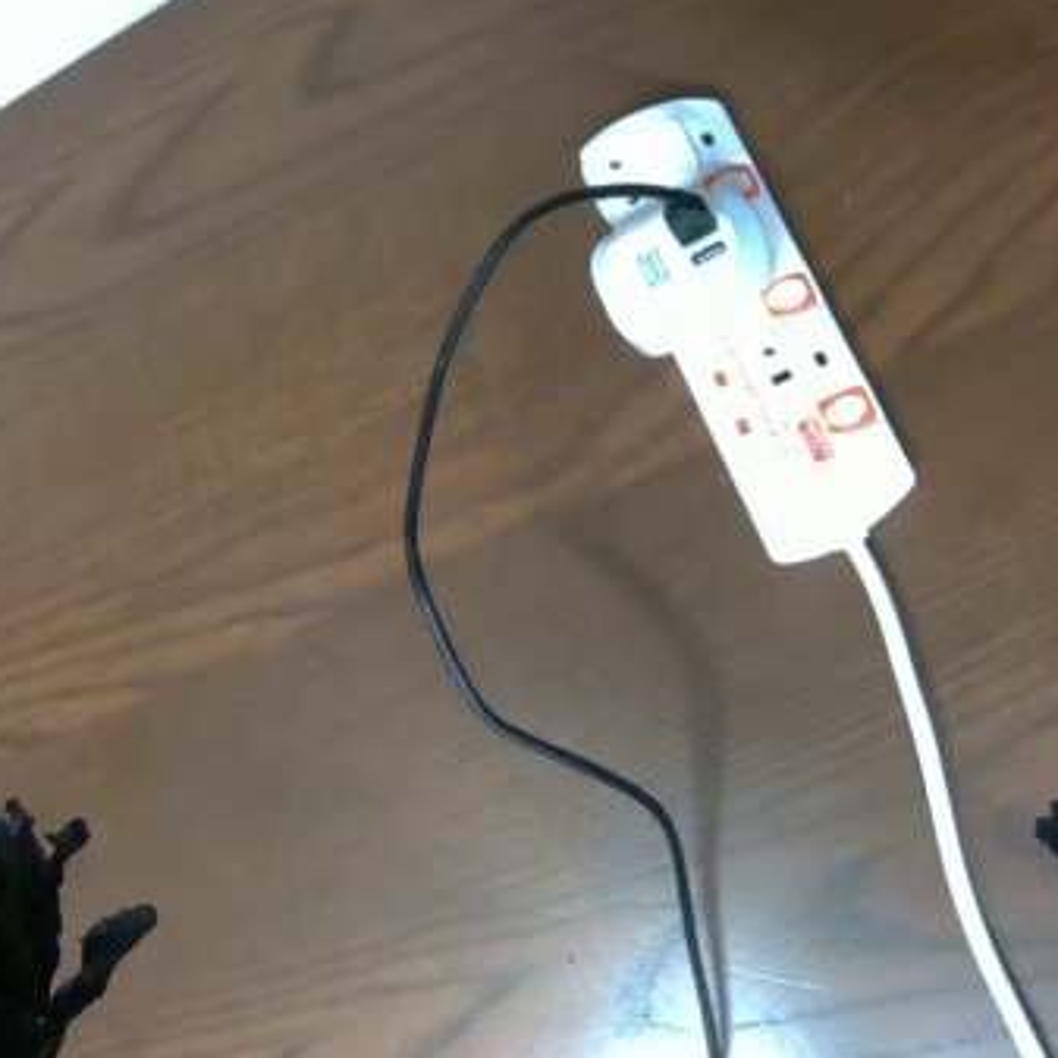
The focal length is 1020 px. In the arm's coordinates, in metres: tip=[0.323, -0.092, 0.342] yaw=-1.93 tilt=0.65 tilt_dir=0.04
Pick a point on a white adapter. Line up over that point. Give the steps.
White adapter: pixel (711, 293)
Spot straight below the gripper: (763, 707)
Gap right in the picture ≈ -0.012 m
Gap up in the picture ≈ 0.161 m
Picture right, in the arm's axes = (cos(yaw), sin(yaw)) = (cos(-1.93), sin(-1.93)) = (-0.352, -0.936)
Picture up, in the arm's axes = (-sin(yaw), cos(yaw)) = (0.936, -0.352)
Move = gap right · picture right + gap up · picture up = -0.012 · (-0.352, -0.936) + 0.161 · (0.936, -0.352) = (0.155, -0.045) m
Goal = tip + move = (0.323, -0.092) + (0.155, -0.045) = (0.478, -0.137) m
Distance to move = √(0.155² + (-0.045)²) = 0.161 m
Lined up before the move (within 0.02 m)? 0.161 ≥ 0.02, so no
